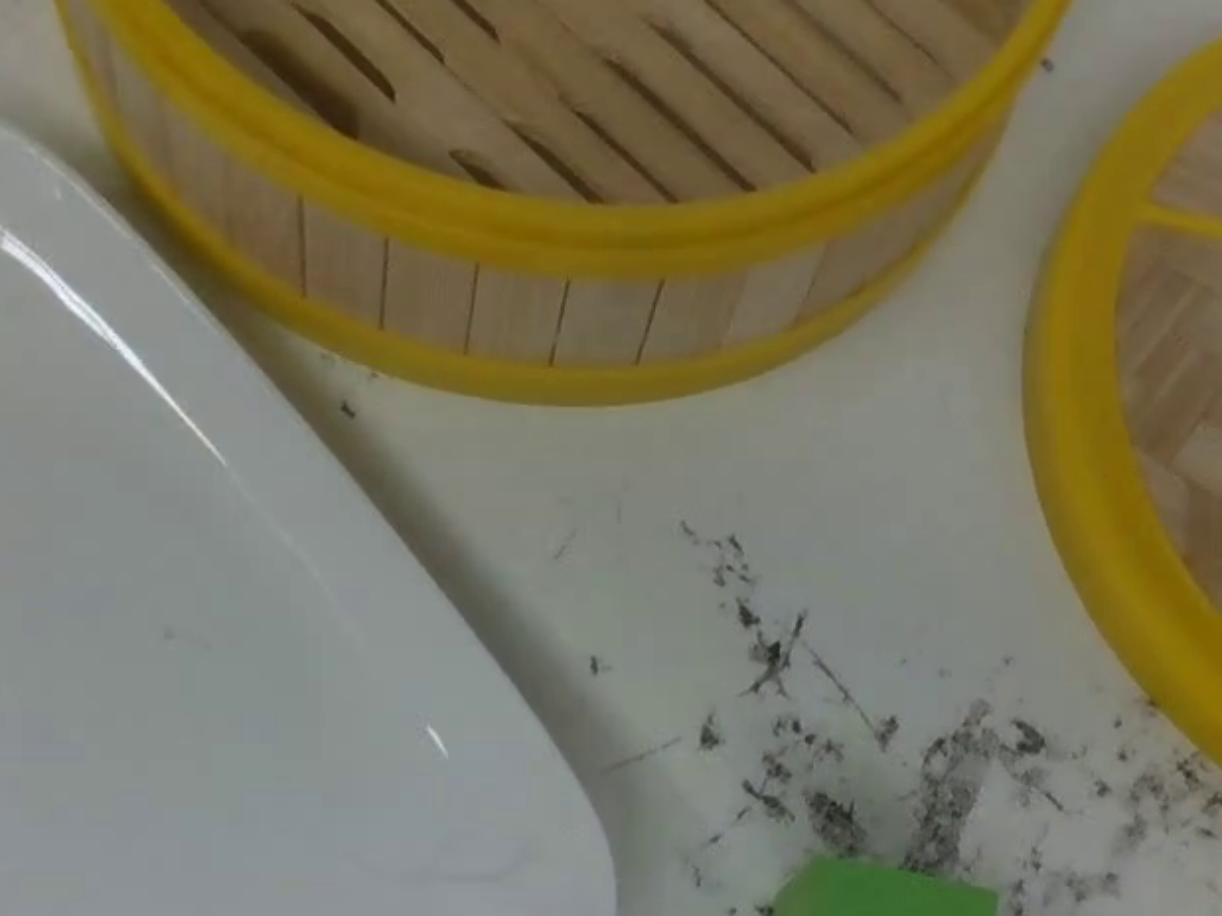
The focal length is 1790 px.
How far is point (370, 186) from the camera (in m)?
0.34
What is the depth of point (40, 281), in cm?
38.9
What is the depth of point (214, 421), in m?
0.38
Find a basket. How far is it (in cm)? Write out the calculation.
Position in the image: (567, 174)
Opposite edges: (137, 178), (976, 178)
Size in pixels = 976 − 137 = 839 px
Physical size ≈ 17.9 cm
Depth = focal length × physical size / size in pixels = 1790 × 17.9 / 839 = 38.2 cm
